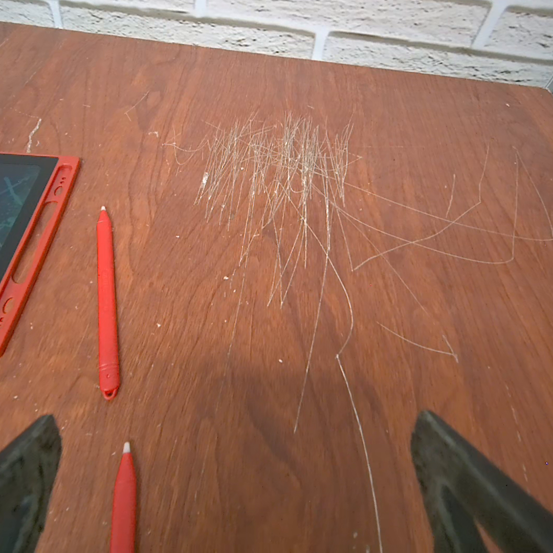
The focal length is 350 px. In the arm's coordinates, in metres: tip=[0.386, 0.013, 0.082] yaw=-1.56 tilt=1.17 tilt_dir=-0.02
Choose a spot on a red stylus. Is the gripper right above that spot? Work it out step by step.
Red stylus: at (106, 257)
Spot straight below the gripper: (230, 479)
Offset right in the image ~ -0.077 m
Offset up in the image ~ 0.102 m
Image right, in the arm's axes = (cos(yaw), sin(yaw)) = (cos(-1.56), sin(-1.56)) = (0.011, -1.000)
Image up, in the arm's axes = (-sin(yaw), cos(yaw)) = (1.000, 0.011)
Move = offset right * image right + offset up * image up = -0.077 * (0.011, -1.000) + 0.102 * (1.000, 0.011) = (0.101, 0.078) m
New position = tip + move = (0.386, 0.013) + (0.101, 0.078) = (0.487, 0.091) m
Distance to move = sqrt(0.101**2 + 0.078**2) = 0.128 m
Lined up (within 0.02 m)? 0.128 >= 0.02, so no
